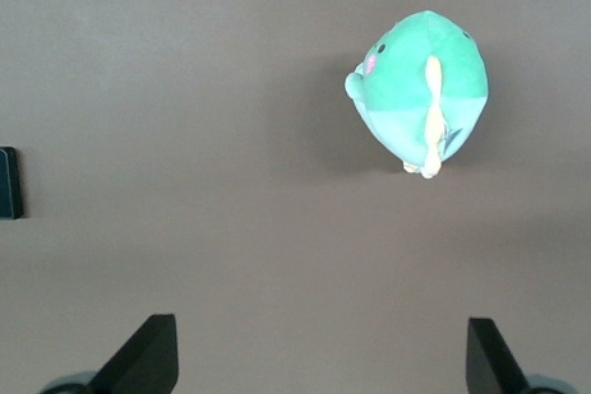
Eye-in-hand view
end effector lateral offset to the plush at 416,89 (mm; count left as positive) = -57
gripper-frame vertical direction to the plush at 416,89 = up
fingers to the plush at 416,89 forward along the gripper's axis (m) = 0.223
